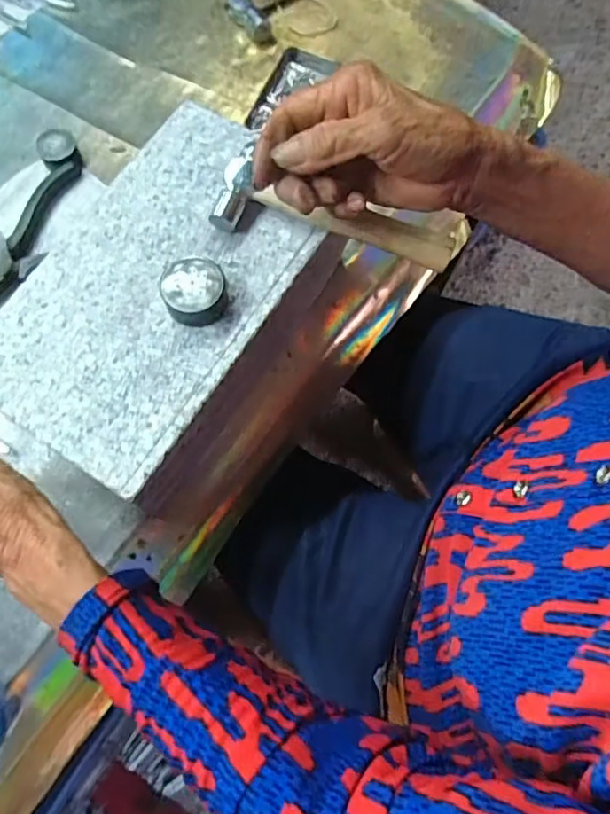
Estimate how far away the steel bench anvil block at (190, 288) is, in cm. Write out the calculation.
Opposite edges: (194, 257), (194, 327)
Actual size parallel to the image plane: about 4.2 cm
Size in the image = 327 - 257 = 70 px
Focal length: about 590 px
Depth = focal length * actual size / size in the image = 590 * 4.2 / 70 = 35.4 cm
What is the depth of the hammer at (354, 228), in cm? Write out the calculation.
Opposite edges: (225, 167), (443, 270)
Actual size parallel to the image plane: about 15.4 cm
Size in the image = sqrt((443 - 225)^2 + (270 - 167)^2) = 241 px
Depth = focal length * actual size / size in the image = 590 * 15.4 / 241 = 37.7 cm
